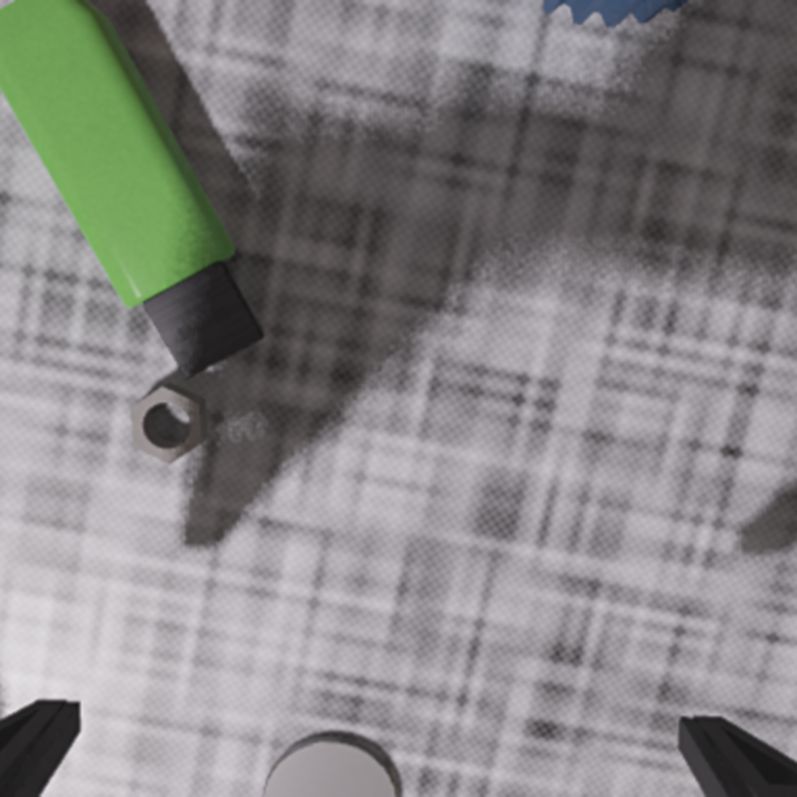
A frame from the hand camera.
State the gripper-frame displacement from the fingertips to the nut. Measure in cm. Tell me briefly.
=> 3.2 cm left, 3.0 cm up and 2.3 cm forward in the hand's frame.
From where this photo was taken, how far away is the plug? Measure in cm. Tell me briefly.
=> It's 12.1 cm away.
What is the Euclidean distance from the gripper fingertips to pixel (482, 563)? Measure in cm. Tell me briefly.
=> Around 3.3 cm to pixel (482, 563).
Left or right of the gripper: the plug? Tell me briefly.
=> The answer is left.
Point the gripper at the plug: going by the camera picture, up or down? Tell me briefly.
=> Camera frame says up.
